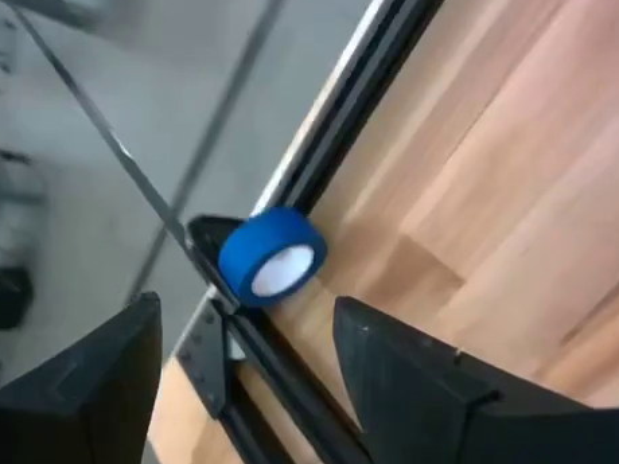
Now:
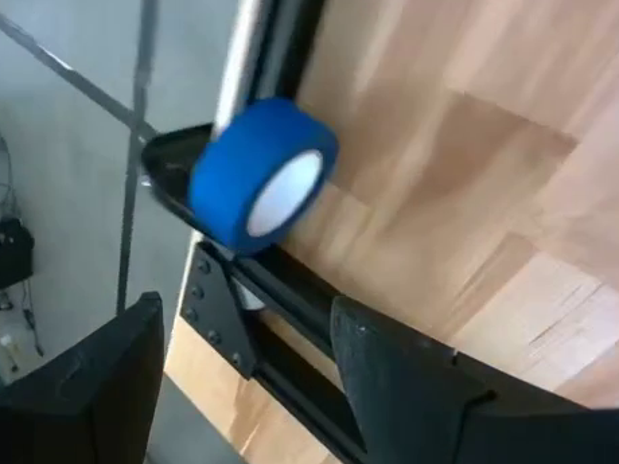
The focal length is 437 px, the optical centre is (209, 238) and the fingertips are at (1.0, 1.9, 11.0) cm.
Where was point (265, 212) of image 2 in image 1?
[268, 278]
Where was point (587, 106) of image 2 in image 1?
[471, 262]
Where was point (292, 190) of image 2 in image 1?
[290, 270]
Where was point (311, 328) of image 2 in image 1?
[279, 383]
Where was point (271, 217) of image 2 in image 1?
[271, 283]
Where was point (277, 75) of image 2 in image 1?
[299, 194]
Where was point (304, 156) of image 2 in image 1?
[302, 248]
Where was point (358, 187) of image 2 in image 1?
[333, 285]
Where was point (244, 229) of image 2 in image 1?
[249, 285]
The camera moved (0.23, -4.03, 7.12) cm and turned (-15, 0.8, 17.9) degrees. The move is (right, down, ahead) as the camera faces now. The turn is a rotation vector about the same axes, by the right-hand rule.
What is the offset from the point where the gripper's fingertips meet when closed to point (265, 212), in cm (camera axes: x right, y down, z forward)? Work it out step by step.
In image 1: (268, 278)
Lens distortion: small
With the camera's turn undone = (268, 278) rotated by (15, -0.8, -17.9) degrees = (254, 145)
Shift in y = 145 - 212 = -67 px
Pixels from centre = 145 - 238 = -93 px
Depth = (focal length * move down - pixels from centre * move ahead) / shift = (437 * (-4.03) - (-93) * 7.12) / (-67) = (-1761.11 - (-662.16)) / (-67) = -1098.95 / (-67) = 16.4 cm
Right of the camera = (x - centre x) * depth / focal length = (265 - 209) * 16.4 / 437 = 2.1 cm
Down from the camera = (y - centre y) * depth / focal length = (212 - 238) * 16.4 / 437 = -1.0 cm
Offset = (right, down, depth) - fingertips = (2.1, -1.0, 16.4) - (1.0, 1.9, 11.0) = (1.1, -2.9, 5.4) cm
Is that point where the fingertips would close? no
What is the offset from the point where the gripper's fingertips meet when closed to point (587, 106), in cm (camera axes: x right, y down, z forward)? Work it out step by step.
In image 1: (471, 262)
Lens distortion: small
With the camera's turn undone = (471, 262) rotated by (15, -0.8, -17.9) degrees = (451, 63)
Shift in x = 451 - 587 = -136 px
Pixels from centre = 451 - 209 = 242 px
Depth = (focal length * move right - pixels from centre * move ahead) / shift = (437 * 0.23 - 242 * 7.12) / (-136) = (100.51 - 1723.04) / (-136) = -1622.53 / (-136) = 11.9 cm
Right of the camera = (x - centre x) * depth / focal length = (587 - 209) * 11.9 / 437 = 10.3 cm
Down from the camera = (y - centre y) * depth / focal length = (106 - 238) * 11.9 / 437 = -3.6 cm
Offset = (right, down, depth) - fingertips = (10.3, -3.6, 11.9) - (1.0, 1.9, 11.0) = (9.3, -5.5, 0.9) cm
Is that point where the fingertips would close? no
